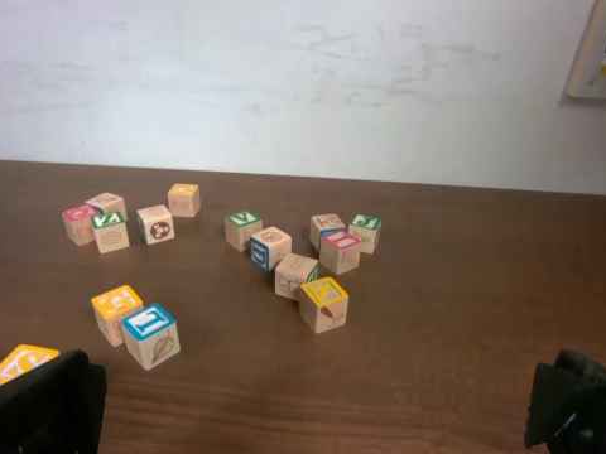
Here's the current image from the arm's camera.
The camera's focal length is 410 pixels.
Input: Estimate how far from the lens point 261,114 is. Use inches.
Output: 23 inches
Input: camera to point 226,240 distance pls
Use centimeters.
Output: 45 centimeters
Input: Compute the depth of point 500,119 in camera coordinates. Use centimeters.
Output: 57 centimeters
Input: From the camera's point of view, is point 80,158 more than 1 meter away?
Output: no
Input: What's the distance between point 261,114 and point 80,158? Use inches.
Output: 12 inches
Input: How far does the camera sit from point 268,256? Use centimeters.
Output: 40 centimeters
